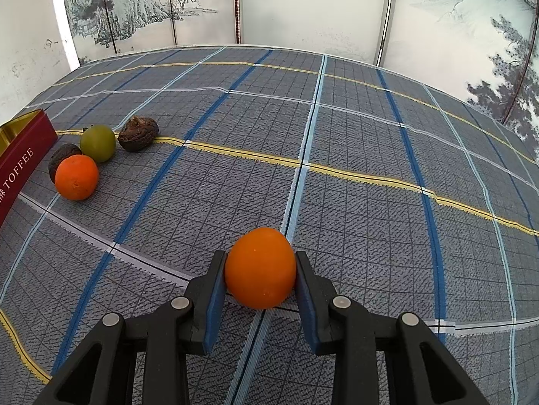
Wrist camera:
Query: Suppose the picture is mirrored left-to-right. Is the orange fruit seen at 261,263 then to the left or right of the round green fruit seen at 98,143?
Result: Left
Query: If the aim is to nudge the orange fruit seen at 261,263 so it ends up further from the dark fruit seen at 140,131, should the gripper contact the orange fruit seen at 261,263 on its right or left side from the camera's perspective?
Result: Left
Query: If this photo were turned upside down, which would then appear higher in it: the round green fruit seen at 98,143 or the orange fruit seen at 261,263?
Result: The orange fruit
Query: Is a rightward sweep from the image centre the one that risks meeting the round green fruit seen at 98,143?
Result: No
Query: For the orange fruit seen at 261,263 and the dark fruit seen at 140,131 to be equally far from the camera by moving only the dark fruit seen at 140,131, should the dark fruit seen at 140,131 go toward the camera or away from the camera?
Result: Toward the camera
